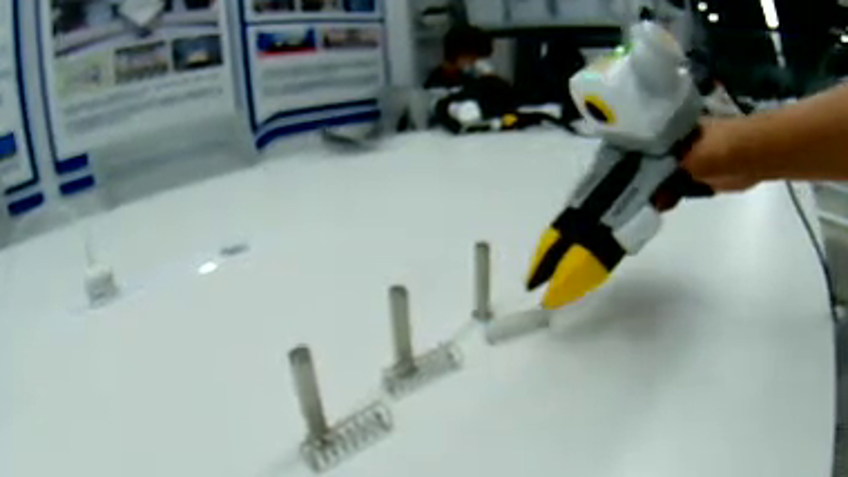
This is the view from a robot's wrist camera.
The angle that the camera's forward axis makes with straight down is 70°.
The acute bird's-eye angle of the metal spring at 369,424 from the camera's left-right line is 43°.
